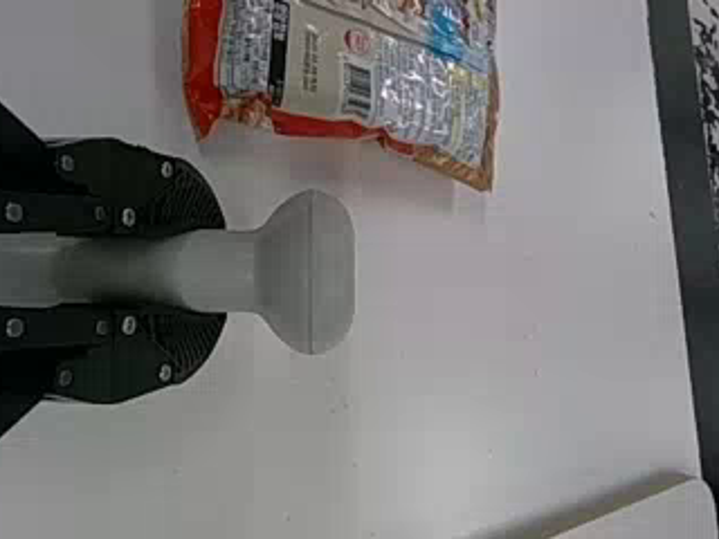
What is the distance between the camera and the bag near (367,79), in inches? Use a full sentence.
The distance from the camera to the bag near (367,79) is 11 inches.
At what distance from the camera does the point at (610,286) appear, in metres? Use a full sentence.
Seen from the camera, the point at (610,286) lies at a depth of 0.43 metres.
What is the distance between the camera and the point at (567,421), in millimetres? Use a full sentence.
The range from the camera to the point at (567,421) is 382 millimetres.
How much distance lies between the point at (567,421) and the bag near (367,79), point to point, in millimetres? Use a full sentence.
The distance separating the point at (567,421) and the bag near (367,79) is roughly 300 millimetres.
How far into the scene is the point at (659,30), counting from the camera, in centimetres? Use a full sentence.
The point at (659,30) sits 197 centimetres from the camera.
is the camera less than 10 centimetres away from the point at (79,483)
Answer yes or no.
no
